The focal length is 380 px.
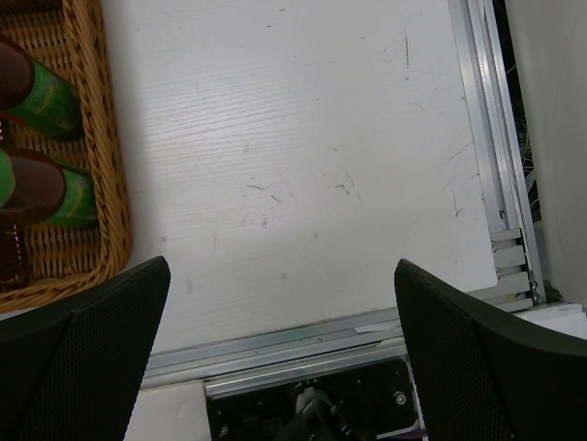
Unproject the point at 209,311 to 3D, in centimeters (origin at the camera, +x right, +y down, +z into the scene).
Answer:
(-8.1, 8.8, 36.7)

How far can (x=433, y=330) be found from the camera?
10.6 centimetres

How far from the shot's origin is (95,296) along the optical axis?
10.1 centimetres

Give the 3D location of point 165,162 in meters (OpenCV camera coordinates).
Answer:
(-0.124, -0.056, 0.367)

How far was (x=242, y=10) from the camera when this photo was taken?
1.233 feet

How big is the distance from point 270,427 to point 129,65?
0.377 m

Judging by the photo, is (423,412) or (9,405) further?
(423,412)

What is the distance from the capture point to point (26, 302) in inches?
11.62

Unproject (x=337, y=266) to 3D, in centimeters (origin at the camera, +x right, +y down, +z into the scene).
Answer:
(4.4, 4.5, 37.7)

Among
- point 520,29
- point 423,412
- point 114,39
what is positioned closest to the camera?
point 423,412

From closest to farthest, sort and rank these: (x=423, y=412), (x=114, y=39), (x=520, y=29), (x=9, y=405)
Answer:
1. (x=9, y=405)
2. (x=423, y=412)
3. (x=114, y=39)
4. (x=520, y=29)

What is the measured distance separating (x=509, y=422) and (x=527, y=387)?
11 mm

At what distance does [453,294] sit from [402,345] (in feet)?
1.004

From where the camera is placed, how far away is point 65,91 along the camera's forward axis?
1.017 ft

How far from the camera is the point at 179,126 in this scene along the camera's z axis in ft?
1.209

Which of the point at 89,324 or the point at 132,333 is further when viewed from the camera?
the point at 132,333

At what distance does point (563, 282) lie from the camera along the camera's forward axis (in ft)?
1.386

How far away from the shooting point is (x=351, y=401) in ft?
1.183

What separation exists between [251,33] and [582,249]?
41.0cm

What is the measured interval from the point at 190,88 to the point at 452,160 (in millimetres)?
273

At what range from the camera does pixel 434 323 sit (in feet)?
0.346

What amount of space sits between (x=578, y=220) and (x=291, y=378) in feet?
1.126

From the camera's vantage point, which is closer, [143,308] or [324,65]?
[143,308]
